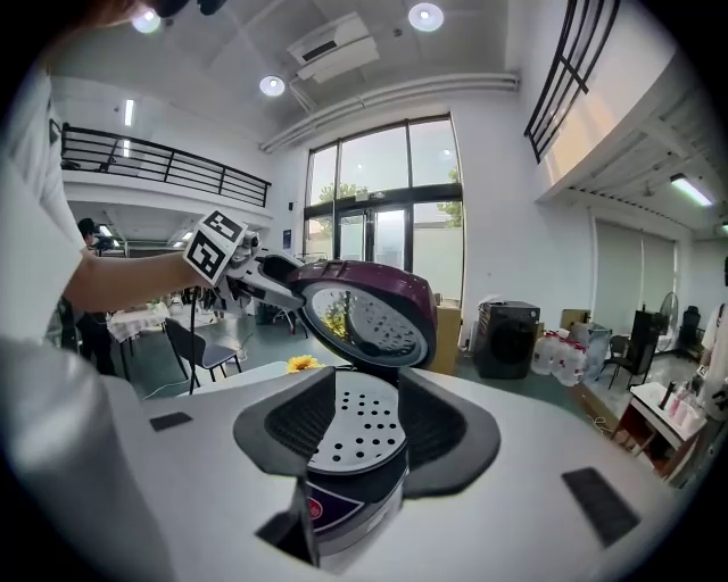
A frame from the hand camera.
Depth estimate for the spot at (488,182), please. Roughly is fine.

2.20 meters.

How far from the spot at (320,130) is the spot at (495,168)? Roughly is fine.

4.00 meters.

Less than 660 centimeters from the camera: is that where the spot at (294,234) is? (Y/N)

Y.

